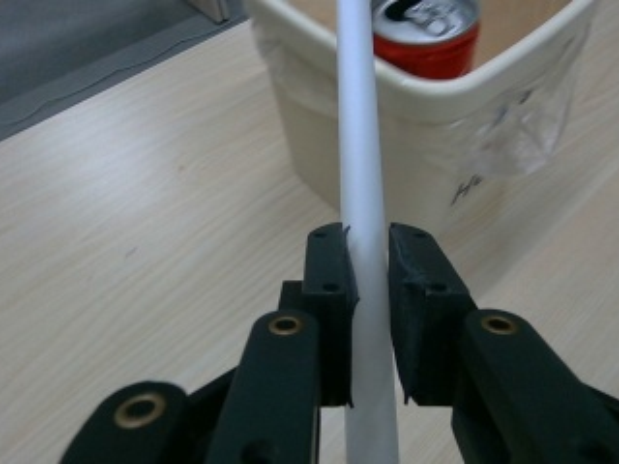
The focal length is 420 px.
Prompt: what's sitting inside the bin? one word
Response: can

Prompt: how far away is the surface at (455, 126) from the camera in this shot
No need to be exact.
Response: 19 cm

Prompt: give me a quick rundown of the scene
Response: A black two-fingered gripper is holding a long white rod over a light wooden surface. Behind it is an off-white bin with a red and silver drink can inside and some clear plastic around it. A grey area with a thin cable is visible at the top left.

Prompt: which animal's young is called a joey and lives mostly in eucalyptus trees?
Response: the koala

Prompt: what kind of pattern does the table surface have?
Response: light wood grain

